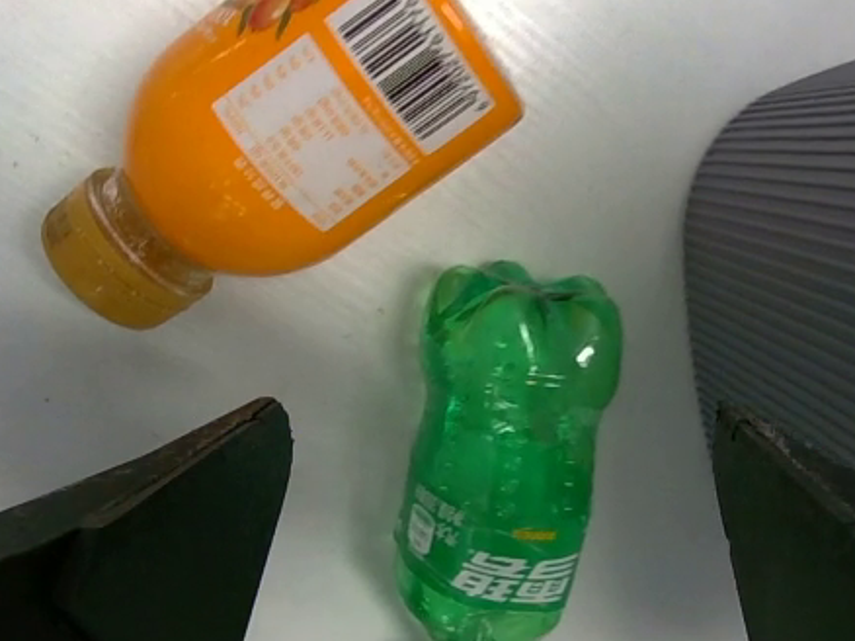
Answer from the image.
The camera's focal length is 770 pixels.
If a cloth is pulled across the picture starting from the left edge, which gets covered first: the orange bottle at x=338, y=85 or the green bottle at x=522, y=352? the orange bottle
Counting pixel rows from the top of the image, which of the orange bottle at x=338, y=85 or the green bottle at x=522, y=352 has the lower row index? the orange bottle
